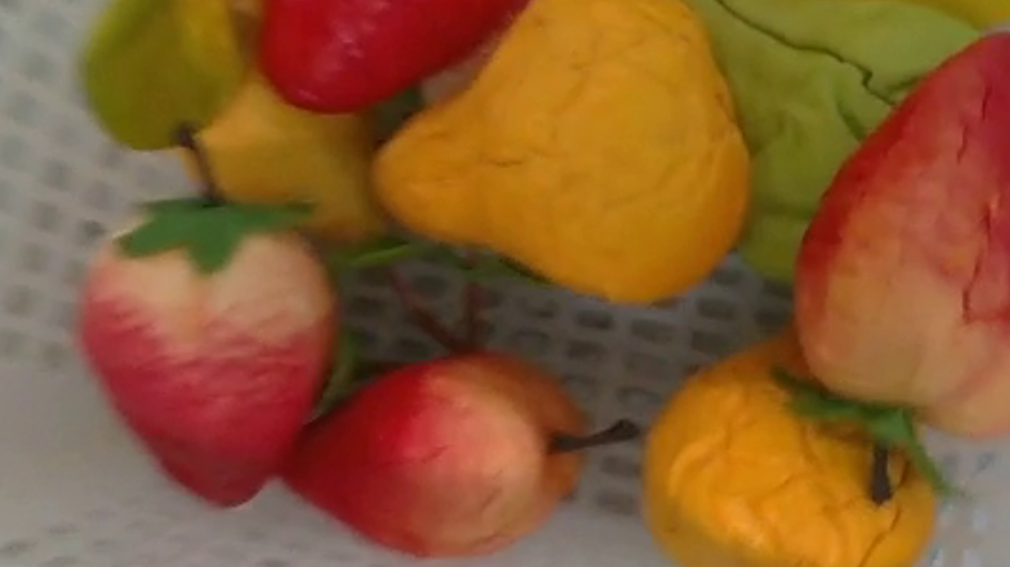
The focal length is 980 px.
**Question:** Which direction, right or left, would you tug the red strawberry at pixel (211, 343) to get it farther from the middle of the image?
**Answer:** left

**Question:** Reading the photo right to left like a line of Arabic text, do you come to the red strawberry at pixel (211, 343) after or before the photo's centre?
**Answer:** after

